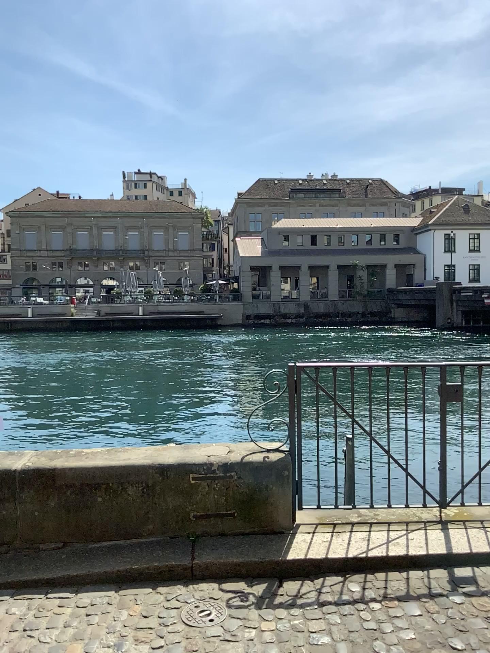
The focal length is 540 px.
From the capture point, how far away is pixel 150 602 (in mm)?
2789

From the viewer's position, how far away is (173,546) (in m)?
3.28

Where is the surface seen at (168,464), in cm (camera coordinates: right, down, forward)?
(-49, 88, 342)

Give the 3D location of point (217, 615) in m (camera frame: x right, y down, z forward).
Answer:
(-0.14, 1.41, 2.63)

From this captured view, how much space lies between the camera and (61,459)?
3.40 meters

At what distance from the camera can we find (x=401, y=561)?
306 cm

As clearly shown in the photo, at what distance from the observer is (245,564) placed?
3.07m

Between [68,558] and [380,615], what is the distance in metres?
1.79

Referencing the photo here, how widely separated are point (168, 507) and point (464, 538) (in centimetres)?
179

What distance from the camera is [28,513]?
3354 mm

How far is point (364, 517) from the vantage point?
3.60 m

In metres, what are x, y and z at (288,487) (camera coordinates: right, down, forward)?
(0.27, 1.04, 3.47)

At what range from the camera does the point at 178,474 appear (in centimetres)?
342

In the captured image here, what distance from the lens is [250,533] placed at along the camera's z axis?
134 inches
